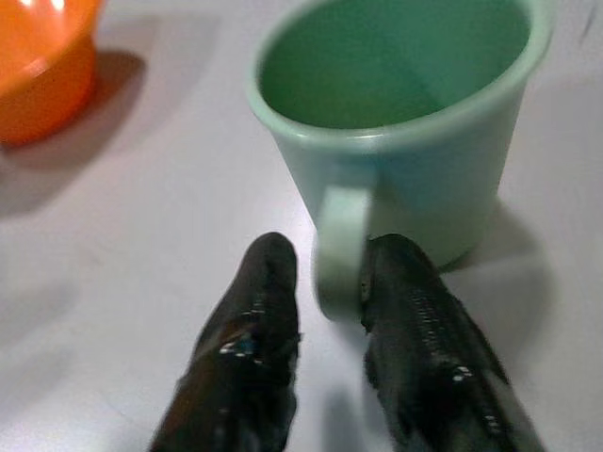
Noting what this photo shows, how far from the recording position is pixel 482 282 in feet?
0.460

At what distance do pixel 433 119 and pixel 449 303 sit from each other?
0.138 ft

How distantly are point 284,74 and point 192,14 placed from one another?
0.240 meters

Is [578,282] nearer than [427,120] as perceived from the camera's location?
No

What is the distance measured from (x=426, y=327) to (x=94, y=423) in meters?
0.149

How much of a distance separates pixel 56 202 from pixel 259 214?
0.140 metres

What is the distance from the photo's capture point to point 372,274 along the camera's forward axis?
0.083 metres

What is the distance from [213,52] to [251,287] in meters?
0.251

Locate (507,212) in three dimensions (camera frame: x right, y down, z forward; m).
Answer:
(0.081, -0.003, 0.150)

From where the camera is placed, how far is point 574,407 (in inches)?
4.46

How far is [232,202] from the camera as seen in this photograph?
0.634 ft

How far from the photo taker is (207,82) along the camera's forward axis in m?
0.258

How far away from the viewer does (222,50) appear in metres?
0.275

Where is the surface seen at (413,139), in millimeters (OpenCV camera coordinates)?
(25, -18, 86)

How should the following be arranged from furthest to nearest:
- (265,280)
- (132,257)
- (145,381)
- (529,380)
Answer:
(132,257), (145,381), (529,380), (265,280)

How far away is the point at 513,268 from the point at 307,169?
8.8 cm

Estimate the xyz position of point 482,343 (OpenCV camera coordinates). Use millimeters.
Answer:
(30, 20, 63)

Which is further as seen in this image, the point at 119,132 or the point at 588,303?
the point at 119,132

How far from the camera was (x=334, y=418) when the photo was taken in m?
0.121

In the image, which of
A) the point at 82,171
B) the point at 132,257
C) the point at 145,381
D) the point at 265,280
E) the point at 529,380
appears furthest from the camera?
the point at 82,171

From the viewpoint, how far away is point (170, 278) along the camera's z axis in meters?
0.179

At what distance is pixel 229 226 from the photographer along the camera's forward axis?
18.6cm

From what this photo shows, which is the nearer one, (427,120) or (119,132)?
(427,120)
